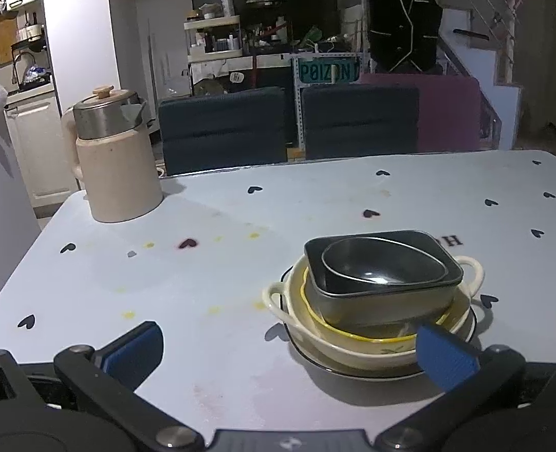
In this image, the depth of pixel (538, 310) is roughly 38 centimetres.
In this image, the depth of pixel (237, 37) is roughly 210 centimetres.
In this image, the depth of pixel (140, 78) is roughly 233 centimetres.
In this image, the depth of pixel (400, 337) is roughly 31 centimetres.
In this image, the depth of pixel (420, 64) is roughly 204 centimetres.
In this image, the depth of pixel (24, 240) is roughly 114 centimetres.
